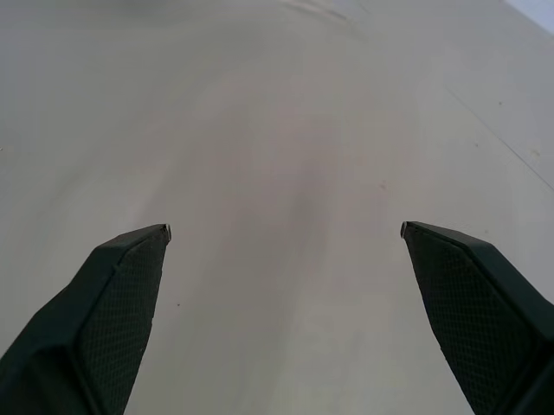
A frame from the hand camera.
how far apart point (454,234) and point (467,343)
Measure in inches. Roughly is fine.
~1 in

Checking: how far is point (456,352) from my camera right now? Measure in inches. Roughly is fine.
3 in or so.

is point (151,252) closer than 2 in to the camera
no

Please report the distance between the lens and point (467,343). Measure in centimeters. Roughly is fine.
Around 7 cm.

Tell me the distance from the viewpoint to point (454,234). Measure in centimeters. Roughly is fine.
I'd say 8 cm.

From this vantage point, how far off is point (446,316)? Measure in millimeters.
Roughly 80 mm.

